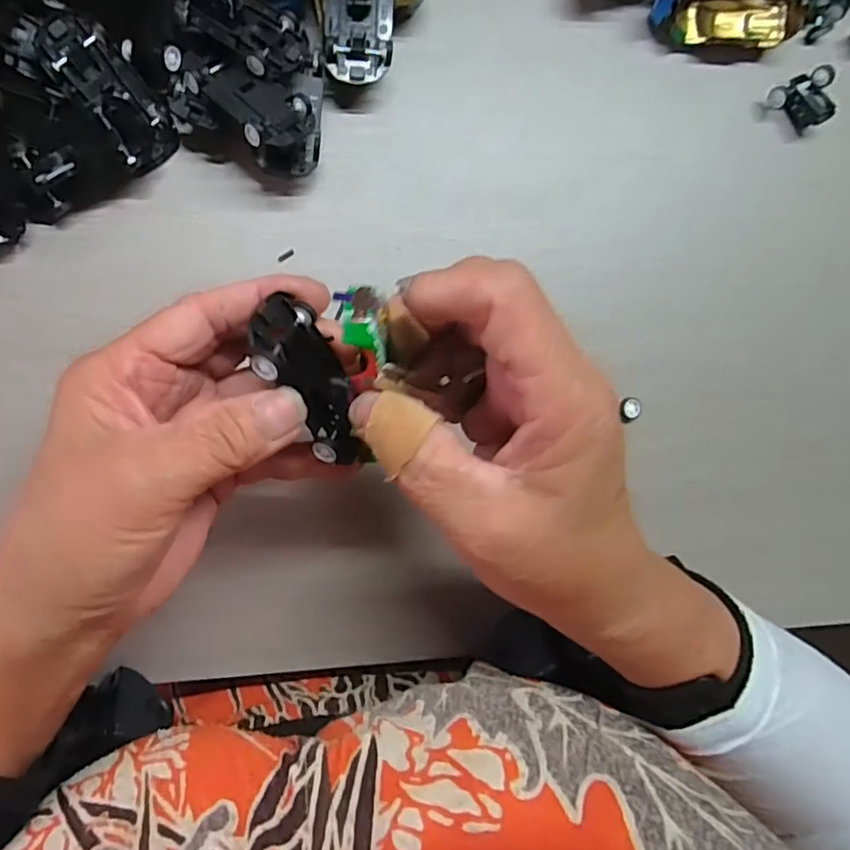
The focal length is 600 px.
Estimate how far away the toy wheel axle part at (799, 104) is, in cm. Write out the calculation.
Edges: (763, 108), (836, 73)
Real size ≈ 4.2 cm
Size in the image = √((836 - 763)² + (108 - 73)²) = 81 px
Depth = focal length · real size / size in the image = 600 · 4.2 / 81 = 31.1 cm
